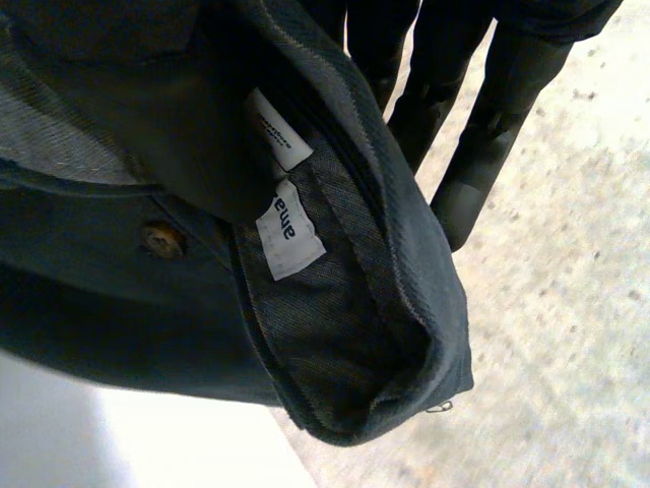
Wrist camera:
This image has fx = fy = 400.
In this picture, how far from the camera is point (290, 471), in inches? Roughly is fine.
19 inches
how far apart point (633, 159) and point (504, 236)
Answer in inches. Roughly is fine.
7 inches
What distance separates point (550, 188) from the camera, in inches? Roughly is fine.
19 inches
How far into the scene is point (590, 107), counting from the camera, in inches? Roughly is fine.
20 inches
